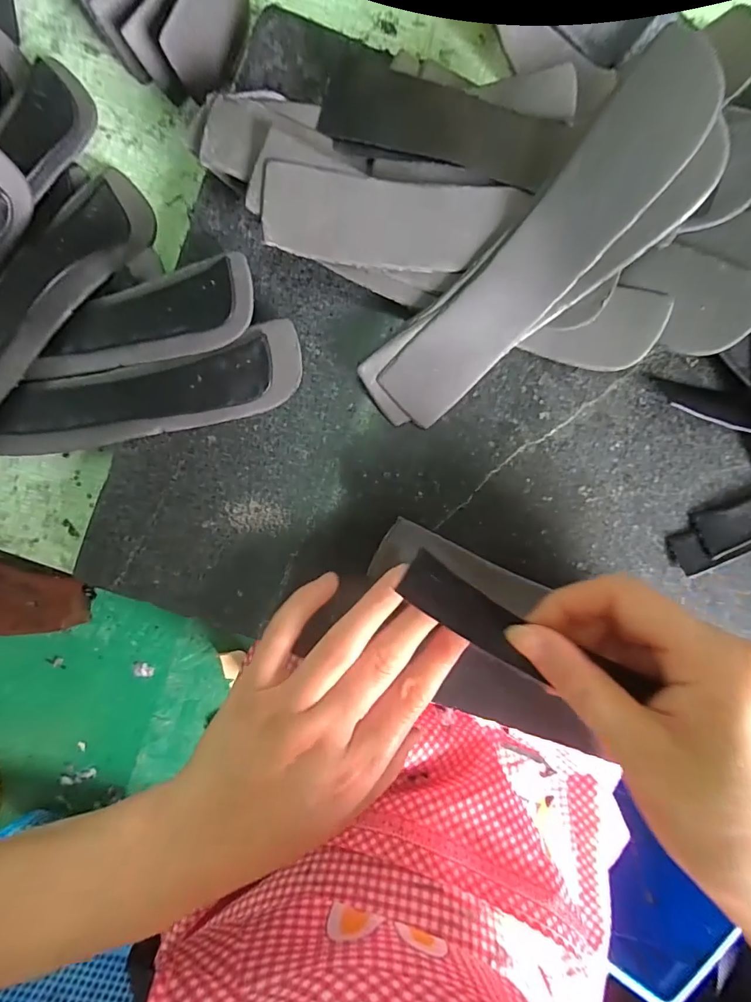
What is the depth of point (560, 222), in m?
0.19
